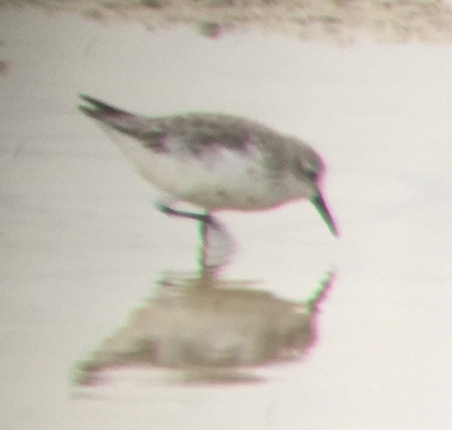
the bird at pixel (214, 164) camera distance (centimeters)	49
